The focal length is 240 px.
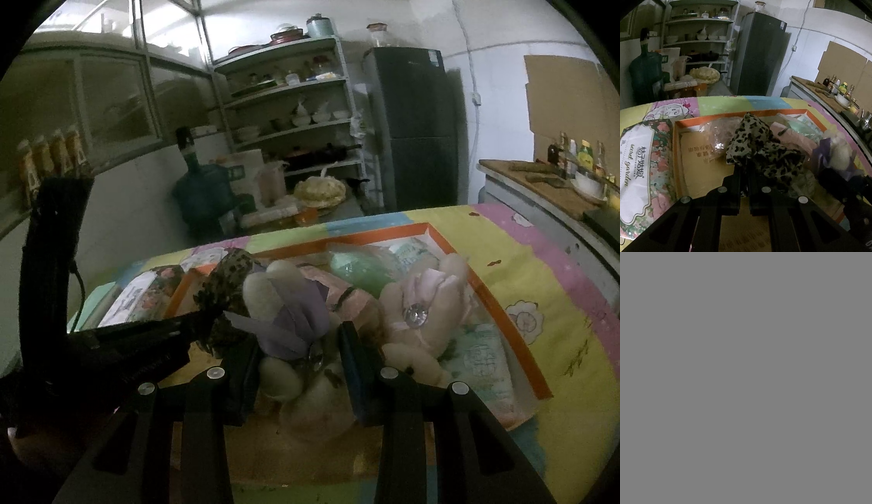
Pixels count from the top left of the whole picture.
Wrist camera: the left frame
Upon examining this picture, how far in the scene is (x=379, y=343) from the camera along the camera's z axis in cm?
13.4

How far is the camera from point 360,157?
1.767m

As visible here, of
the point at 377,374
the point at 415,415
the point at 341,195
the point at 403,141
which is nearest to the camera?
the point at 415,415

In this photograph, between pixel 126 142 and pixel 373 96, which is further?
pixel 373 96

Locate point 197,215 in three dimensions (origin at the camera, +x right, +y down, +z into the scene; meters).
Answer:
(-0.465, -0.212, 0.941)

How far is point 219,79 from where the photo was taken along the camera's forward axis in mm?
1485

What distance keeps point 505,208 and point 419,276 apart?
13.01 inches

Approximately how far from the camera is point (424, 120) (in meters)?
1.348

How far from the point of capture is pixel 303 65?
1534mm

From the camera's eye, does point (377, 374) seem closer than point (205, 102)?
Yes

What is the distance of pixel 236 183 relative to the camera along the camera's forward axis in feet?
3.973

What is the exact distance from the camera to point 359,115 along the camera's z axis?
4.856 feet

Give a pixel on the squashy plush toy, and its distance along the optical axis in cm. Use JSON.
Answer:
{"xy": [287, 310], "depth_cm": 9.9}

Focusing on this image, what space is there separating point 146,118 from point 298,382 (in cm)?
131.8

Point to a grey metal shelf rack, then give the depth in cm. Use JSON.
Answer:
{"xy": [291, 132], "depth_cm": 163.8}

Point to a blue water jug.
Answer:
[203, 190]

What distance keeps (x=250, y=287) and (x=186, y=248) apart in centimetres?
101.2

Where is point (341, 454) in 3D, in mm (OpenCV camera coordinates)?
(22, 114, 110)

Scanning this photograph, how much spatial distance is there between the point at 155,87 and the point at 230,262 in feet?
4.591

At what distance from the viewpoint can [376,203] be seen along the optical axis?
2112mm
